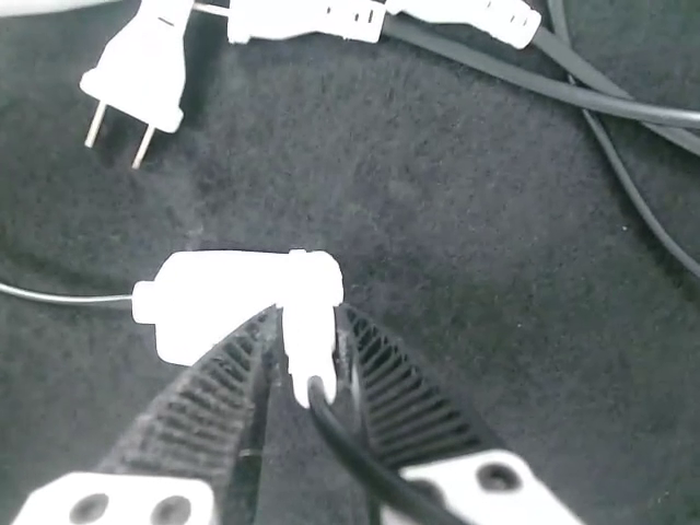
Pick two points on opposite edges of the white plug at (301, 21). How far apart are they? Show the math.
Actual size ≈ 3.9 cm
Edges: (229, 21), (382, 21)
Size in pixels = 382 − 229 = 153 px
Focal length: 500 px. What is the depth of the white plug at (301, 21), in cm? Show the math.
Distance = focal length × actual size ÷ size in pixels = 500 × 3.9 ÷ 153 = 12.7 cm
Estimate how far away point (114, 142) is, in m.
0.14
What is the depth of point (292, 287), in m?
0.13
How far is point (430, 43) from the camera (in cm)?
13.3
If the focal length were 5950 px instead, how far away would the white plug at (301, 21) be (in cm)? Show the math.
Distance = focal length × actual size ÷ size in pixels = 5950 × 3.9 ÷ 153 = 151.7 cm
